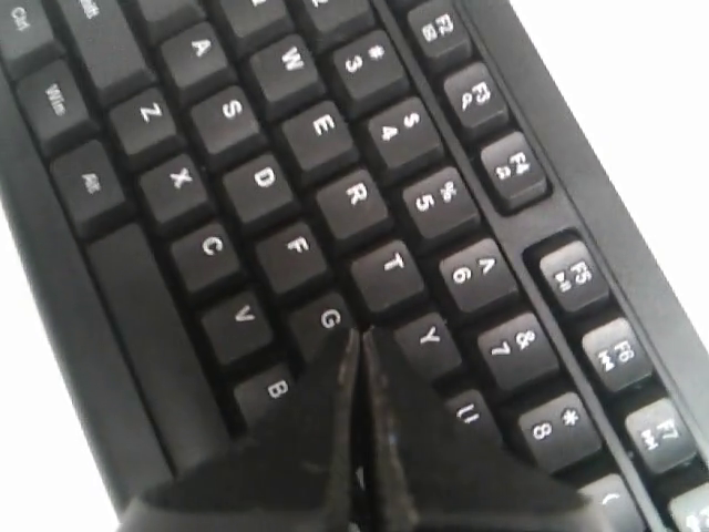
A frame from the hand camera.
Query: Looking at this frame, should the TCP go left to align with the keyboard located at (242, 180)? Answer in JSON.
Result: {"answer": true}
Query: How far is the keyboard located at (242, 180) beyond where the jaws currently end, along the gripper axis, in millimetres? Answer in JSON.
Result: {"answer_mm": 32}
